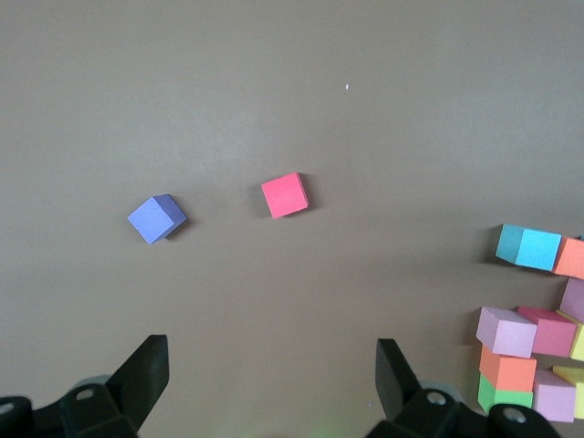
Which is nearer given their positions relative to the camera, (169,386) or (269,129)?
(269,129)

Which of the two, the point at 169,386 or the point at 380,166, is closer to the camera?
the point at 380,166

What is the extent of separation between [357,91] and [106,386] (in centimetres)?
57.8

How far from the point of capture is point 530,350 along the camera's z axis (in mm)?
588

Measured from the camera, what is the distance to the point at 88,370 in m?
0.707

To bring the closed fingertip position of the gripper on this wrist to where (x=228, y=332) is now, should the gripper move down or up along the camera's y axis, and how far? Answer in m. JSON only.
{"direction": "down", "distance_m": 0.148}

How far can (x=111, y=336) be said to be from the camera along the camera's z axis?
693 mm

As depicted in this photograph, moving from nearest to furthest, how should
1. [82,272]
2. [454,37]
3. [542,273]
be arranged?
[454,37]
[542,273]
[82,272]

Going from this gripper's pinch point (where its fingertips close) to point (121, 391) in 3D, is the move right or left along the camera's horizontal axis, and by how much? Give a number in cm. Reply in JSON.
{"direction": "left", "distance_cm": 4.7}

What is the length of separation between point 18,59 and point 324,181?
1.916 ft

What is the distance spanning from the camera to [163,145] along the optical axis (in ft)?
2.069

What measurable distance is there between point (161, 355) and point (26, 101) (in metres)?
0.707

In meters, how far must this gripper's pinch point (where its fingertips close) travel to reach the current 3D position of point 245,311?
0.521

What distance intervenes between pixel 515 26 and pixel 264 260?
571 millimetres

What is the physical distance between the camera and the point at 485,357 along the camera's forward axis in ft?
2.086

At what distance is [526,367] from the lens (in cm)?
58.8

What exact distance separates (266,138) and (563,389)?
2.157 ft

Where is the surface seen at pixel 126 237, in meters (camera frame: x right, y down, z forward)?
(-0.316, 0.028, 0.661)

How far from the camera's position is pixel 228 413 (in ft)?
2.302

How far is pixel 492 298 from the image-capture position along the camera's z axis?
0.636 metres

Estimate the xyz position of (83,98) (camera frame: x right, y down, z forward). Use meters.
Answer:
(-0.378, -0.223, 0.627)

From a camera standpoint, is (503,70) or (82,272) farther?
(82,272)

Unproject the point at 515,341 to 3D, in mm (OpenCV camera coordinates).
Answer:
(369, 199, 588)

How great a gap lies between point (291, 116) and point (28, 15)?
1.606ft

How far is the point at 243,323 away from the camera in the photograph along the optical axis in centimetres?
67.1

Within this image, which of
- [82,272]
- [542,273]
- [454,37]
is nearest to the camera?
[454,37]

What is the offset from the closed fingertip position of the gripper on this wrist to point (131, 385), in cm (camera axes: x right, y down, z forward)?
(-4.5, -0.7, -4.6)
